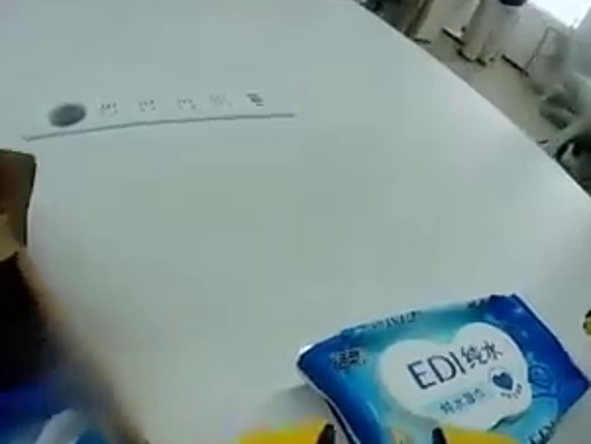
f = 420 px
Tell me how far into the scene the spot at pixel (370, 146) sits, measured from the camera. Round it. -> 45 centimeters.
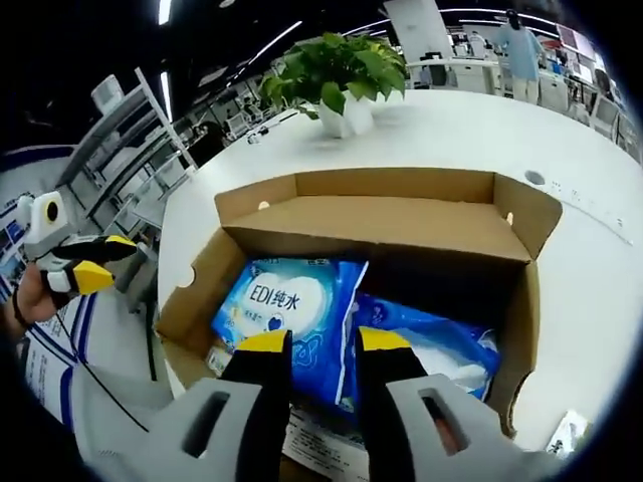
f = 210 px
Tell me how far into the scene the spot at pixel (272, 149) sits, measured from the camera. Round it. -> 72 centimeters.
